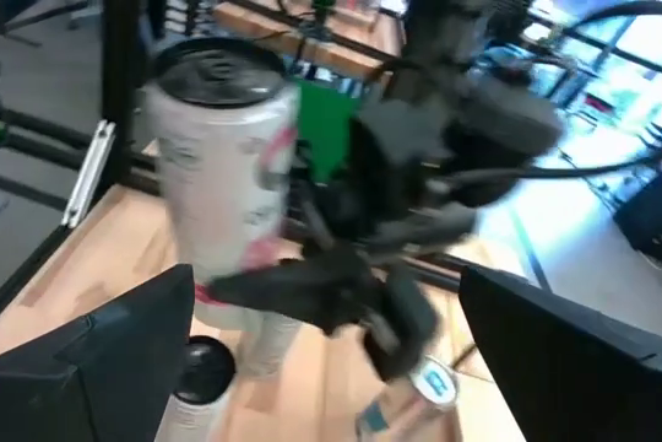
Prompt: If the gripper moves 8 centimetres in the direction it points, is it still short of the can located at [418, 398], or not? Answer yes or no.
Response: yes

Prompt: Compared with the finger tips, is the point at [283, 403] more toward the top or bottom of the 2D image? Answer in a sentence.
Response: The point at [283, 403] is closer to the bottom edge than the finger tips.

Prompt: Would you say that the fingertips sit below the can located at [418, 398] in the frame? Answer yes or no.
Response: No.

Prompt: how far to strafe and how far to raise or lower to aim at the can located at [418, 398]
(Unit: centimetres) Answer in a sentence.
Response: Pointing the fingers straight at the can located at [418, 398] calls for a shift of 9.9 centimetres to the right and 23.1 centimetres down.

